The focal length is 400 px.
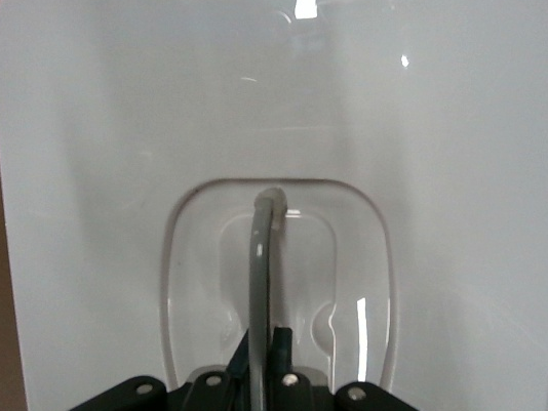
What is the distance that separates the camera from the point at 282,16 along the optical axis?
6.75 inches

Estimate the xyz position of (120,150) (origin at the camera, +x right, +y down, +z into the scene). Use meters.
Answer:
(-0.071, -0.026, 0.188)

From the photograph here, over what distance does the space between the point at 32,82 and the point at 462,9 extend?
0.195 metres

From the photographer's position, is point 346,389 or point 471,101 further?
point 471,101

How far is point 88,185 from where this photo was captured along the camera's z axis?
0.619 feet

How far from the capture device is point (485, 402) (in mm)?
258

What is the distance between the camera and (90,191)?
18.9 centimetres

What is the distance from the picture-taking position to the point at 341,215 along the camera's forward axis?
18.8 cm

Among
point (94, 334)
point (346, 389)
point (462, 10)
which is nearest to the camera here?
point (346, 389)

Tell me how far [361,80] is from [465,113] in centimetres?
4.8

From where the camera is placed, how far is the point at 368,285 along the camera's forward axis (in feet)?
0.643

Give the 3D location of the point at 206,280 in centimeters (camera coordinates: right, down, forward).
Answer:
(-3.2, 3.6, 19.1)

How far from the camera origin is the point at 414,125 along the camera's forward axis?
0.171 m

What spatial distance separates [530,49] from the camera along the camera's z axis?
0.170 metres

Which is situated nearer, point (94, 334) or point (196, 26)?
point (196, 26)

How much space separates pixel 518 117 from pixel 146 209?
0.582ft

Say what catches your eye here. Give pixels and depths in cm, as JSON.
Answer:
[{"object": "thin grey handle", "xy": [260, 293], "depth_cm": 13.0}]

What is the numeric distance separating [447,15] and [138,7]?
0.137 meters
